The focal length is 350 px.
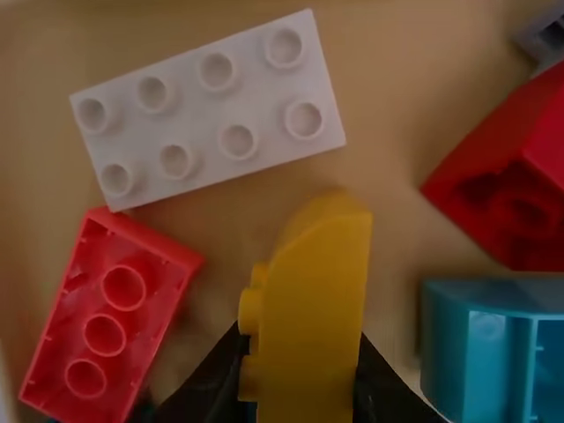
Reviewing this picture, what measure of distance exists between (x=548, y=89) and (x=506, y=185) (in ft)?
0.065

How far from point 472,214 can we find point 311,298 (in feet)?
0.158

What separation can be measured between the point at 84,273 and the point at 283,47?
0.082m

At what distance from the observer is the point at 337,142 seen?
8.3cm

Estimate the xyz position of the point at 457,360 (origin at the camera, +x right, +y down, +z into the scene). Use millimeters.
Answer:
(39, 34, 80)

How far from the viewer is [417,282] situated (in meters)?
0.095

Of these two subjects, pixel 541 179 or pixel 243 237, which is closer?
pixel 541 179

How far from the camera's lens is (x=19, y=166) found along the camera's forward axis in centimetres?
10.1

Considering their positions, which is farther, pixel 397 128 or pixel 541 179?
pixel 397 128

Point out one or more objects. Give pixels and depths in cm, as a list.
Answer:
- yellow curved brick (330, 281): 6.2 cm

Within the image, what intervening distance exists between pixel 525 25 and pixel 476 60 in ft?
0.039

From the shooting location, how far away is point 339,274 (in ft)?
0.204

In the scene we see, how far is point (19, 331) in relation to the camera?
0.357 ft

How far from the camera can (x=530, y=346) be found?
73 millimetres

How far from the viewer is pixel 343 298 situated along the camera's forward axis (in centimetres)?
6.3

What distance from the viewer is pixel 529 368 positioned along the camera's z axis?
0.074 meters

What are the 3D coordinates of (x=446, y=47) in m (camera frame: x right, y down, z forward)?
(0.038, -0.041, 0.083)
